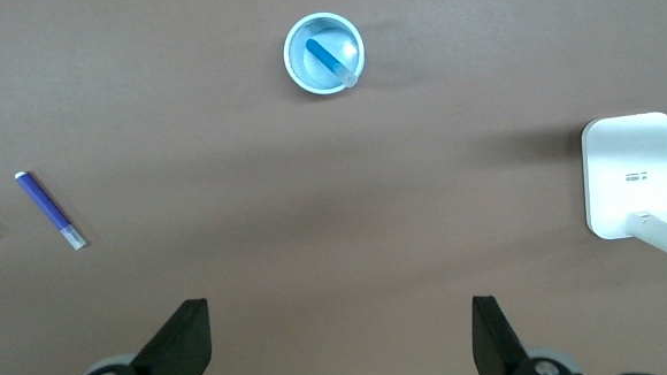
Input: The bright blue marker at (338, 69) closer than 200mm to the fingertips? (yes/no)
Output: No
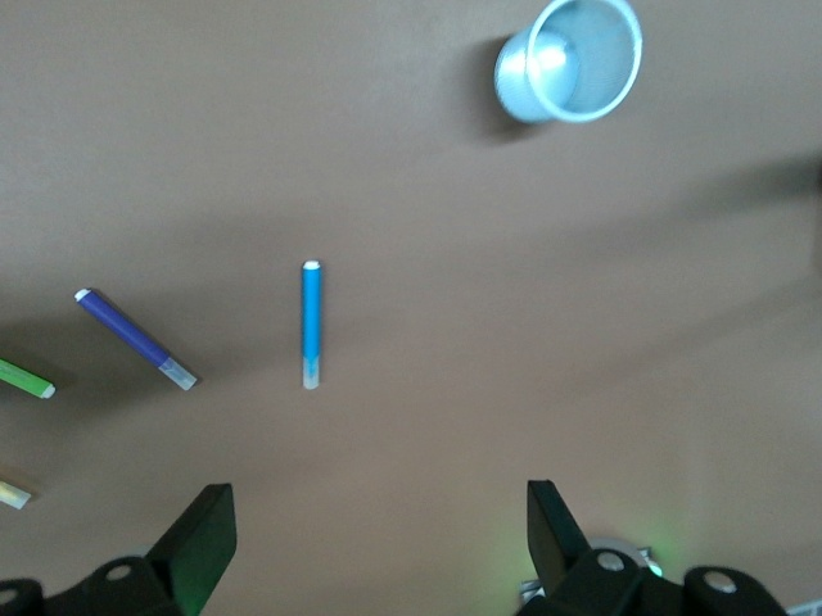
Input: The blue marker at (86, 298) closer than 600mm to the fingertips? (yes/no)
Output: Yes
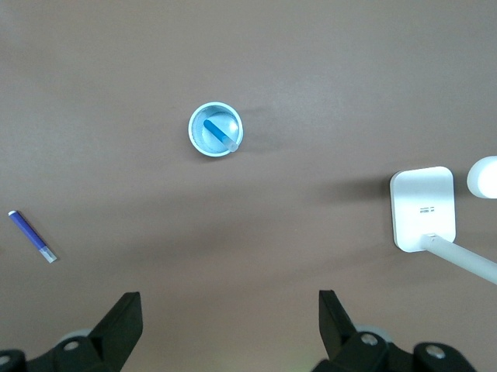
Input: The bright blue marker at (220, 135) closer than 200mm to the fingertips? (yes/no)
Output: No
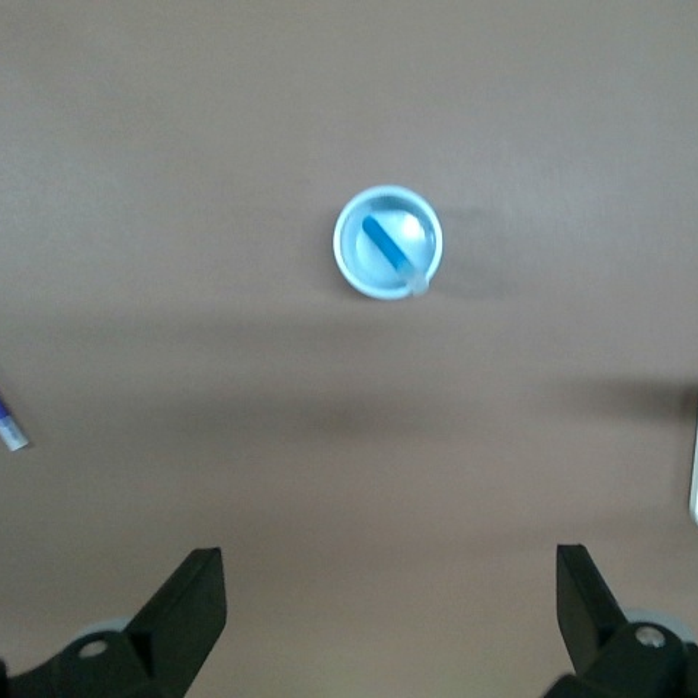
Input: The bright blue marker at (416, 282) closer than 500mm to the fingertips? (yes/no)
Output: Yes
